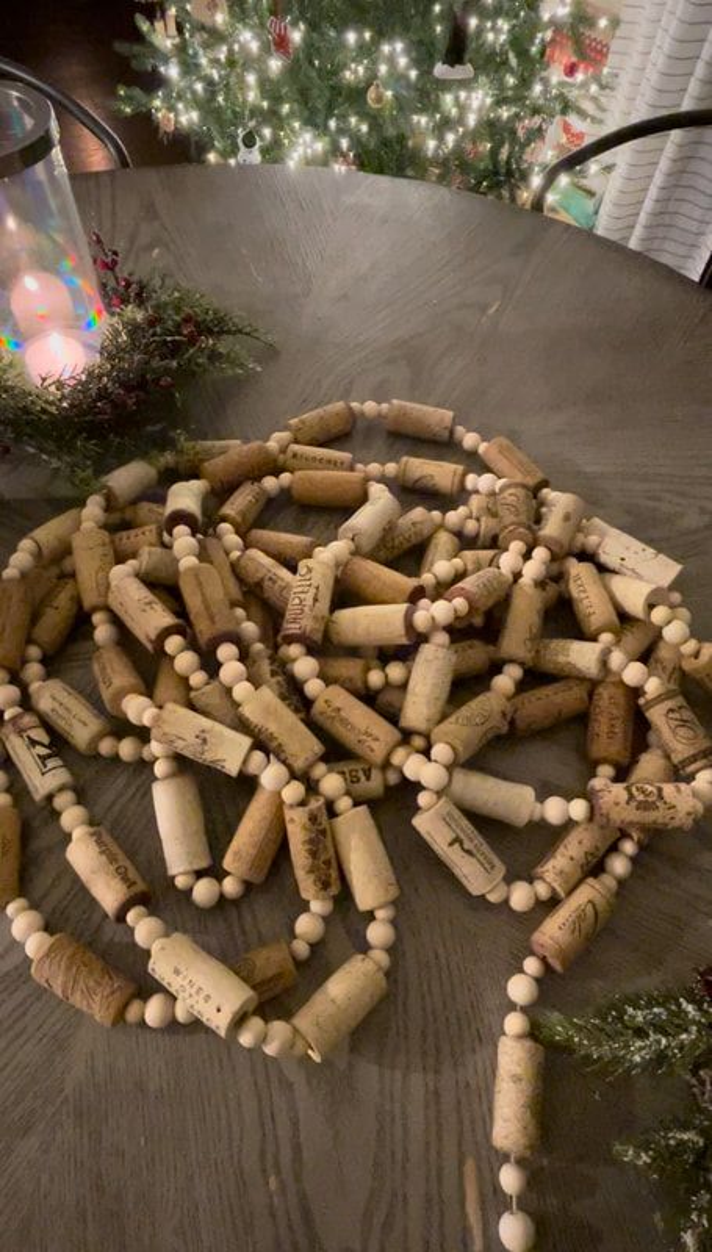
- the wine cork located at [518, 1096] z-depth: 40.8 cm
